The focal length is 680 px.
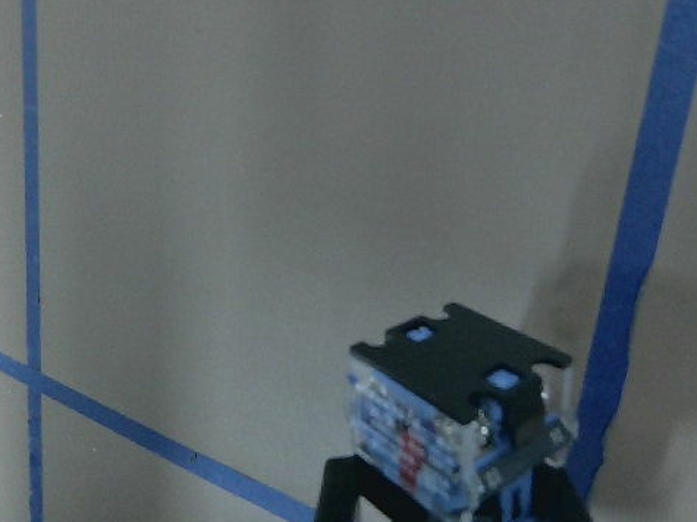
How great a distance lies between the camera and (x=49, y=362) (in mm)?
306

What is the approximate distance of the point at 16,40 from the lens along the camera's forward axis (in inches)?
11.07

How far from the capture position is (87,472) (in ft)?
0.995

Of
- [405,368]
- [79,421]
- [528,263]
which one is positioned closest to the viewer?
[405,368]

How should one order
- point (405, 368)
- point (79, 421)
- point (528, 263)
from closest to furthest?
point (405, 368) < point (528, 263) < point (79, 421)

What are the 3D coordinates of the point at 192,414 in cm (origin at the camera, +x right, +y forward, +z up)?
(-5.8, 25.8, -5.7)

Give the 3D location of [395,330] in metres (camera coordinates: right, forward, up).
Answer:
(0.010, 0.139, -0.014)

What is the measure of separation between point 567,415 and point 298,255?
110 millimetres

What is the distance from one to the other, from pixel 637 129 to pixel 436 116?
53 mm

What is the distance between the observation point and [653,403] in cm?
16.3

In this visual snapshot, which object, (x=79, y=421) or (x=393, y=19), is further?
(x=79, y=421)

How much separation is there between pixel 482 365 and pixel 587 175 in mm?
64

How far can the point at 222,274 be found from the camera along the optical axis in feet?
0.782

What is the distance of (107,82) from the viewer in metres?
0.255

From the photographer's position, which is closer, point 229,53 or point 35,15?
point 229,53

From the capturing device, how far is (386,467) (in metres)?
0.132

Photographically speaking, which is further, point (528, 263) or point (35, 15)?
point (35, 15)

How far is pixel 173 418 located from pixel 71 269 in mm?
76

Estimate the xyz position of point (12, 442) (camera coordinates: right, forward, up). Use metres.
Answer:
(-0.159, 0.334, -0.086)

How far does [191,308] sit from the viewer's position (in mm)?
249

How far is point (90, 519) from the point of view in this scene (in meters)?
0.309

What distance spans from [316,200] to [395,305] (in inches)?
1.61

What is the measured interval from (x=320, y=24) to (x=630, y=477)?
0.151m
